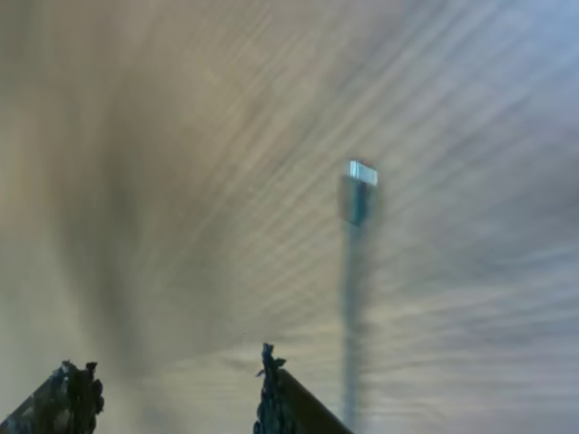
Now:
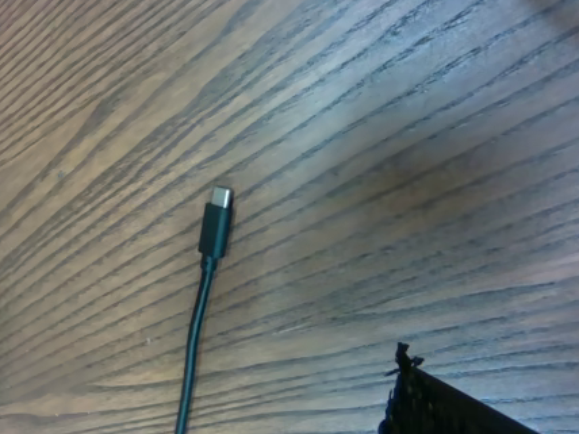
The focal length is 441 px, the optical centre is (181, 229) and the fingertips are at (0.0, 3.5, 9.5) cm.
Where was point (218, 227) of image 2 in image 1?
[353, 198]
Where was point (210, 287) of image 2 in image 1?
[356, 249]
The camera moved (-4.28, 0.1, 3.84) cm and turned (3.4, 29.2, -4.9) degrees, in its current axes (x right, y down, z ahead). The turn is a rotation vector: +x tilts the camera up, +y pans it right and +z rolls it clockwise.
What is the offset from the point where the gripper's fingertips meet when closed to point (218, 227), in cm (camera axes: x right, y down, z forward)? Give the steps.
Same point in image 1: (353, 198)
Lens distortion: small
With the camera's turn undone = (353, 198) rotated by (-3.4, -29.2, 4.9) degrees = (121, 230)
Shift in x = 121 - 218 = -97 px
Pixels from centre = 121 - 181 = -60 px
Depth = (focal length * move right - pixels from centre * move ahead) / shift = (441 * (-4.28) - (-60) * 3.84) / (-97) = (-1887.48 - (-230.4)) / (-97) = -1657.08 / (-97) = 17.1 cm
Right of the camera = (x - centre x) * depth / focal length = (218 - 181) * 17.1 / 441 = 1.4 cm
Down from the camera = (y - centre y) * depth / focal length = (227 - 229) * 17.1 / 441 = -0.1 cm
From the fingertips = (right, down, depth) - fingertips = (1.4, -0.1, 17.1) - (0.0, 3.5, 9.5) = (1.4, -3.6, 7.6) cm
Between the fingers? no
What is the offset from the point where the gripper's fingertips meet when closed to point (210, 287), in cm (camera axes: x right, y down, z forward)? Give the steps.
Same point in image 1: (356, 249)
Lens distortion: small
With the camera's turn undone = (356, 249) rotated by (-3.4, -29.2, 4.9) degrees = (120, 278)
Shift in x = 120 - 210 = -90 px
Pixels from centre = 120 - 181 = -61 px
Depth = (focal length * move right - pixels from centre * move ahead) / shift = (441 * (-4.28) - (-61) * 3.84) / (-90) = (-1887.48 - (-234.24)) / (-90) = -1653.24 / (-90) = 18.4 cm
Right of the camera = (x - centre x) * depth / focal length = (210 - 181) * 18.4 / 441 = 1.2 cm
Down from the camera = (y - centre y) * depth / focal length = (287 - 229) * 18.4 / 441 = 2.4 cm
From the fingertips = (right, down, depth) - fingertips = (1.2, 2.4, 18.4) - (0.0, 3.5, 9.5) = (1.2, -1.1, 8.9) cm
Between the fingers? no
